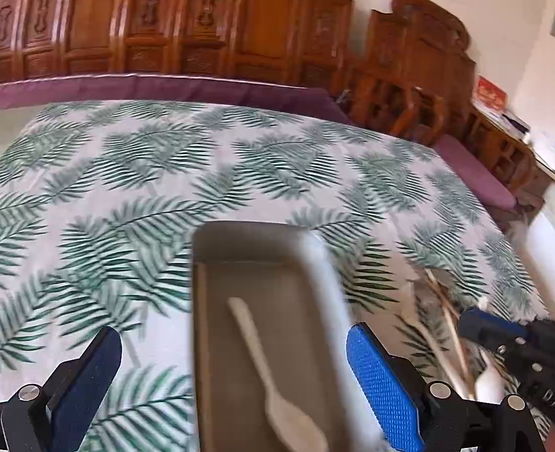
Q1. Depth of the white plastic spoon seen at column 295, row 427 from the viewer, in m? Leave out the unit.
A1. 0.188

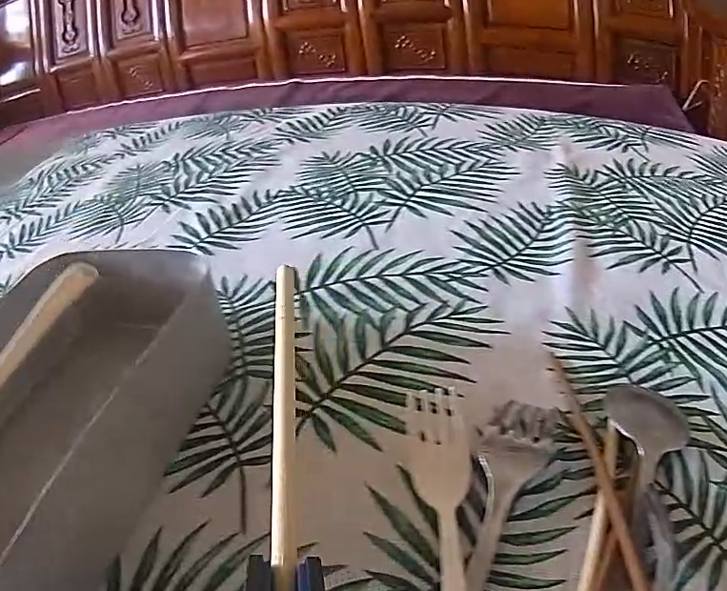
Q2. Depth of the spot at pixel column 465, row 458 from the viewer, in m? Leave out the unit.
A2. 0.228

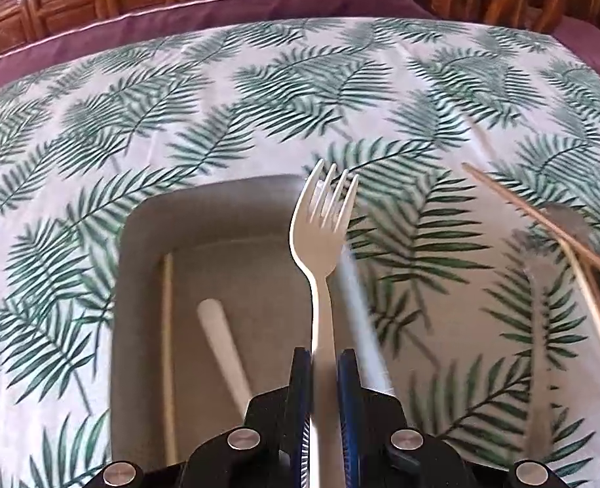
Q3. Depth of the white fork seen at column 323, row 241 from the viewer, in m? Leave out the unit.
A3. 0.161

